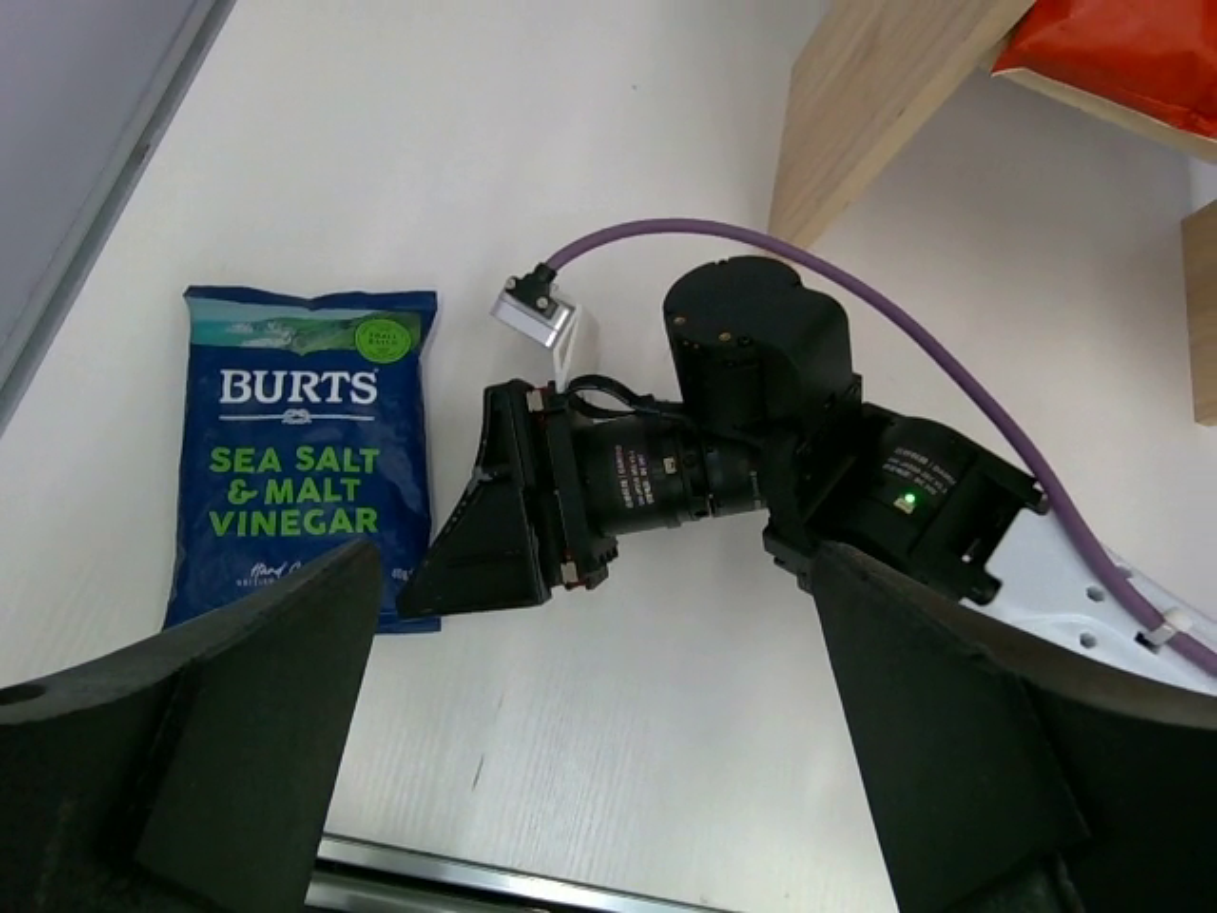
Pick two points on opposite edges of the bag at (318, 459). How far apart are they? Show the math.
True size ≈ 12.1 cm
Opposite edges: (181, 457), (424, 462)
Size in the image = √((424 - 181)² + (462 - 457)²) = 243 px
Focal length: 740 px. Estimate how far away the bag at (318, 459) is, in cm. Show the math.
Depth = focal length · true size / size in the image = 740 · 12.1 / 243 = 36.8 cm
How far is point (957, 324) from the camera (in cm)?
55.4
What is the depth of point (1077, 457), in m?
0.548
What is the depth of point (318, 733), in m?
0.116
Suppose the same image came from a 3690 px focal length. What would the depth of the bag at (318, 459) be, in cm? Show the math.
Depth = focal length · true size / size in the image = 3690 · 12.1 / 243 = 183.7 cm
